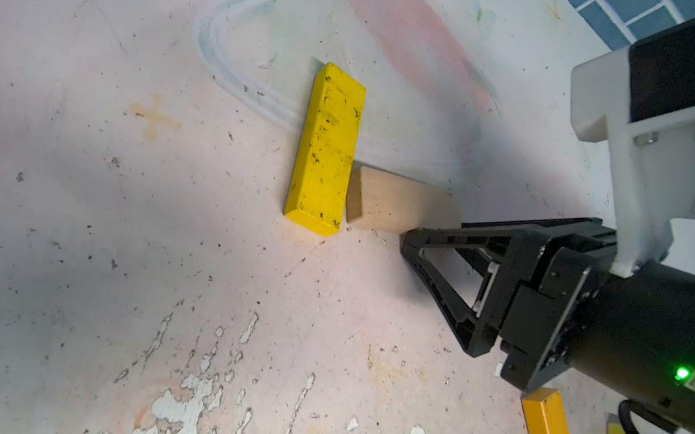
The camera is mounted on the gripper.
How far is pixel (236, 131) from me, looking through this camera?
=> 20.2 centimetres
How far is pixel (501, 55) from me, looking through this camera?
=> 40.4 centimetres
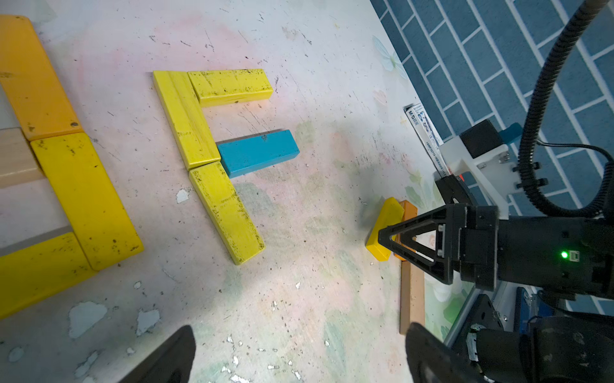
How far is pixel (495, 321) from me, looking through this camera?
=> 37.3 centimetres
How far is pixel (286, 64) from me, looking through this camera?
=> 30.0 centimetres
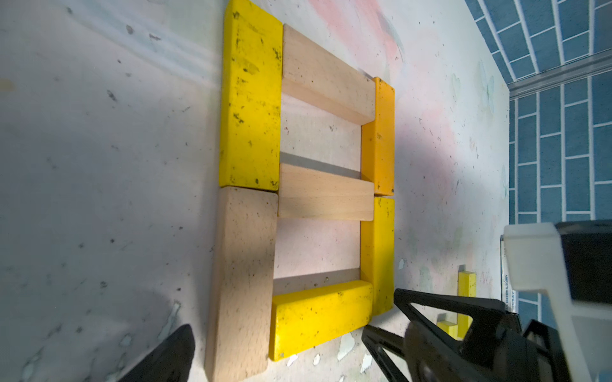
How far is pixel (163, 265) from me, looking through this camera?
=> 9.8 centimetres
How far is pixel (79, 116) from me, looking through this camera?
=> 8.2 centimetres
